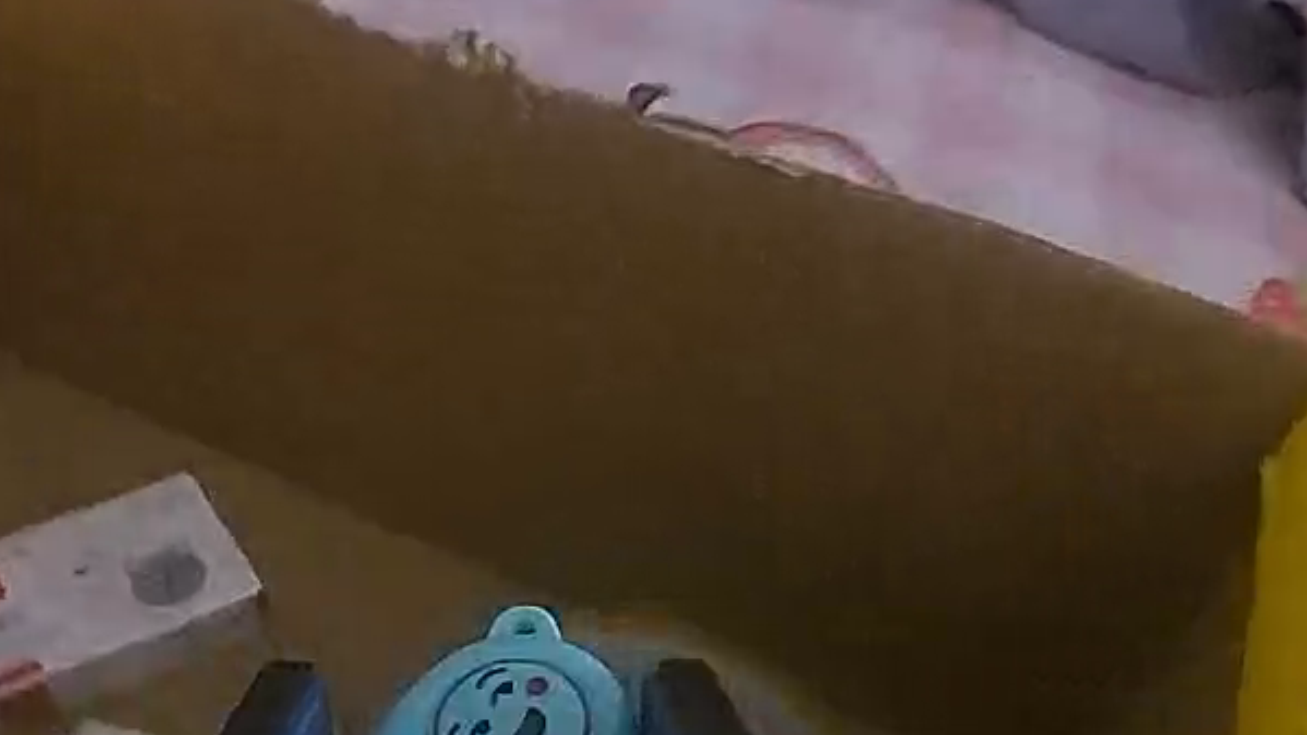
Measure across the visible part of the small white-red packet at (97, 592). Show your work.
Real size ~ 3.3 cm
Edge pixels: (69, 513), (130, 684)
Apparent size = sqrt((130 - 69)**2 + (684 - 513)**2) = 182 px
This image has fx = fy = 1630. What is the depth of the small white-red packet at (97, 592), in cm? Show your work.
Depth = focal length * real size / apparent size = 1630 * 3.3 / 182 = 29.6 cm
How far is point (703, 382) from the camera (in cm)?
25.3
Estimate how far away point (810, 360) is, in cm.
24.1
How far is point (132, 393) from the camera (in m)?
0.322
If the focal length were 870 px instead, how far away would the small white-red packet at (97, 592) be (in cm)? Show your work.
Depth = focal length * real size / apparent size = 870 * 3.3 / 182 = 15.8 cm
